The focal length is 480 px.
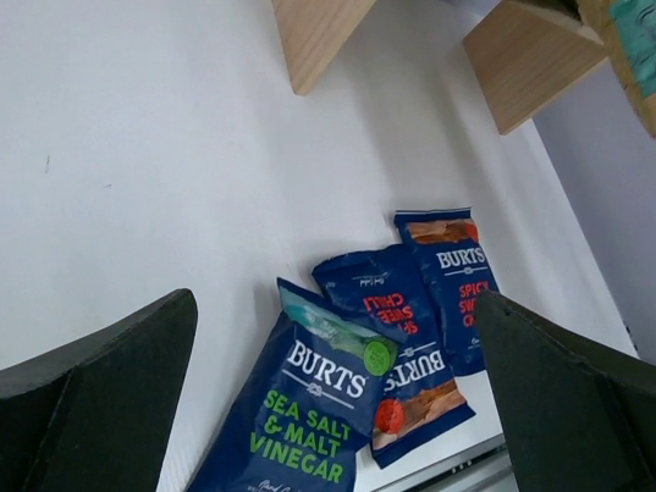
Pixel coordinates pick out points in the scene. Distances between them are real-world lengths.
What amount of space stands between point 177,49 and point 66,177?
0.193 m

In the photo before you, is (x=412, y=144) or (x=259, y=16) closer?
(x=259, y=16)

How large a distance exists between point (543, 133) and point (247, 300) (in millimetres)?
737

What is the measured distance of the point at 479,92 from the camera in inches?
31.13

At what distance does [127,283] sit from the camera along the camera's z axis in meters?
0.379

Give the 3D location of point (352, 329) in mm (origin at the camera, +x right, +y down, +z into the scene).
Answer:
(21, 72, 415)

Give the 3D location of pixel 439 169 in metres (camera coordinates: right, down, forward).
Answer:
(0.152, -0.105, 0.646)

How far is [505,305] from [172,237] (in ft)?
1.114

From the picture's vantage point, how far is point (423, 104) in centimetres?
68.9

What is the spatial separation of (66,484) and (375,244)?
0.462 m

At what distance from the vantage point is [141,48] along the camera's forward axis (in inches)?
18.63

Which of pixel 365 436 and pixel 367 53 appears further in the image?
pixel 367 53

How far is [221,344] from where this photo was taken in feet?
1.305

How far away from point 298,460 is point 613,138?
765 millimetres

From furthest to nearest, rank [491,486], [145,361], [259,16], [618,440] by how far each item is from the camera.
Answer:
[259,16] → [491,486] → [145,361] → [618,440]

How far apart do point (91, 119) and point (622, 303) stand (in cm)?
85.1

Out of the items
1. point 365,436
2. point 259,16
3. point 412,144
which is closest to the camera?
point 365,436

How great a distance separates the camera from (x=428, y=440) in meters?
0.442

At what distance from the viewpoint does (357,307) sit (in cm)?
44.8

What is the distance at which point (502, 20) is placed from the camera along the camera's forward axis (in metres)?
0.758

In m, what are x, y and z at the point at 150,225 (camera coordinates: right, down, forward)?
(-0.150, -0.018, 0.407)

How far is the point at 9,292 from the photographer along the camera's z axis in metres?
0.336

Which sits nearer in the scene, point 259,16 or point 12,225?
point 12,225
